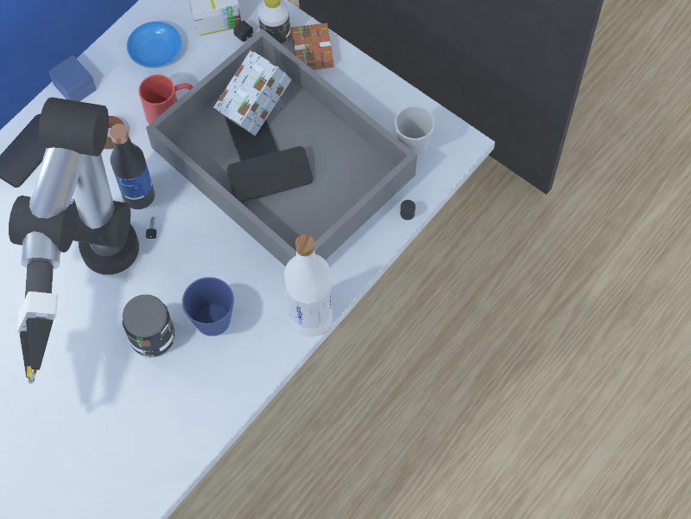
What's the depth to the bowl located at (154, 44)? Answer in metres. 2.61
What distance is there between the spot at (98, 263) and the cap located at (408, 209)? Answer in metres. 0.56
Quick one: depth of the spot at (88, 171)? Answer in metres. 2.15
